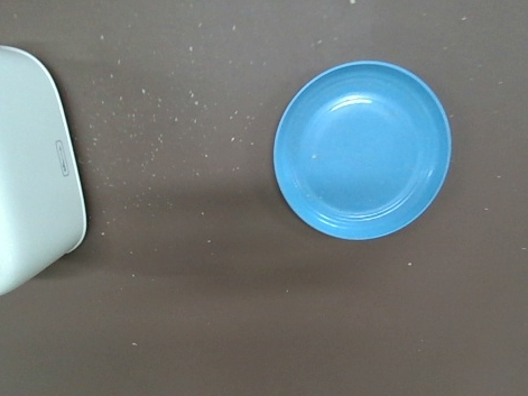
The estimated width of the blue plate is 196 mm.
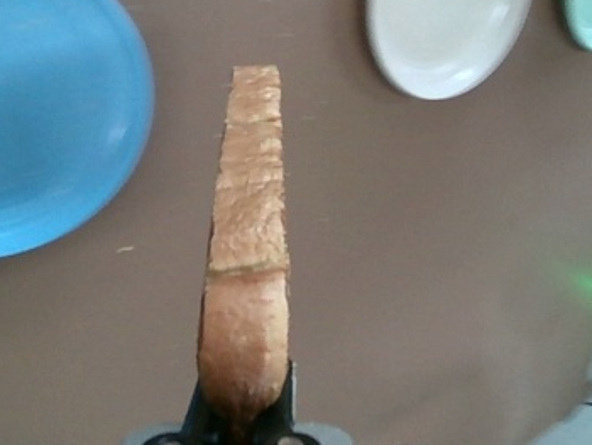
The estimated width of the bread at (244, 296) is 18 mm.
